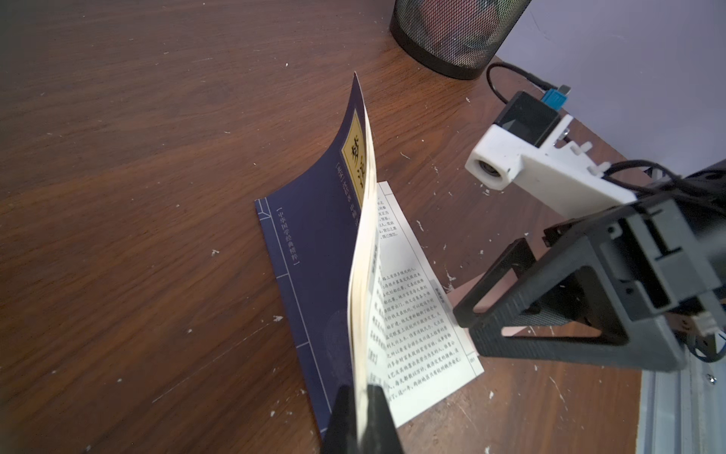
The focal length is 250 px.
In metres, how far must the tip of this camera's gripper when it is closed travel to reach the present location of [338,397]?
0.01

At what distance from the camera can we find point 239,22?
31.3 cm

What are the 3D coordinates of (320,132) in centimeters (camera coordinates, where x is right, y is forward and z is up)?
(-4.4, 26.6, 10.2)

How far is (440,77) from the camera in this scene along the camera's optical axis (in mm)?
396

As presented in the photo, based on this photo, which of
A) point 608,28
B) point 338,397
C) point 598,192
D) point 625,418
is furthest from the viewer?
point 608,28

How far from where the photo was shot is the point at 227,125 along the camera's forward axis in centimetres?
23.6

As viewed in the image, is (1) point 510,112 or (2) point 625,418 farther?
(2) point 625,418

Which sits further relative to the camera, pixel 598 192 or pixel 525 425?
pixel 525 425

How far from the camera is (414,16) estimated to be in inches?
14.54

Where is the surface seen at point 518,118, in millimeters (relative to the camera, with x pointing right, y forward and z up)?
(105, 171, 76)

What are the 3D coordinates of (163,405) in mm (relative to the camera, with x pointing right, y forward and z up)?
(-110, 139, -86)

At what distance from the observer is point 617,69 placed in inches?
18.42

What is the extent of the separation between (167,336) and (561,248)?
0.23 metres

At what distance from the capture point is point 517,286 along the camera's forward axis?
0.14 metres

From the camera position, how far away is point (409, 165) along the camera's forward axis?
0.28m

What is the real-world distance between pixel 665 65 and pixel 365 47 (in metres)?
0.51

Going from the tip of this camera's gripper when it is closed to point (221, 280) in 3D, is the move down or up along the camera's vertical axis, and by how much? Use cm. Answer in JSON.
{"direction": "up", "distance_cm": 2.3}

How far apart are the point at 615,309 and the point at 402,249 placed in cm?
14.1

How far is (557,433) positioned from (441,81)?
0.42 metres

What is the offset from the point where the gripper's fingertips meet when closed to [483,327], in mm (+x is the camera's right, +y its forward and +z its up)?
(68, 47, 4)

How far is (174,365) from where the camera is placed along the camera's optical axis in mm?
148

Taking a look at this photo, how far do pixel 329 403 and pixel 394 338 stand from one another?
0.06 meters

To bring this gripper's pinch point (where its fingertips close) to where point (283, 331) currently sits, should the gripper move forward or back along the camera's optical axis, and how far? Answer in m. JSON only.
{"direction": "forward", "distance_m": 0.077}

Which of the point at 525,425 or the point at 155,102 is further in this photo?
the point at 155,102

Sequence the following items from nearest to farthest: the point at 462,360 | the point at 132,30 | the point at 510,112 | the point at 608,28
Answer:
the point at 510,112
the point at 462,360
the point at 132,30
the point at 608,28

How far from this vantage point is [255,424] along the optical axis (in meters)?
0.15

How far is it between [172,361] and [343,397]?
12.5 centimetres
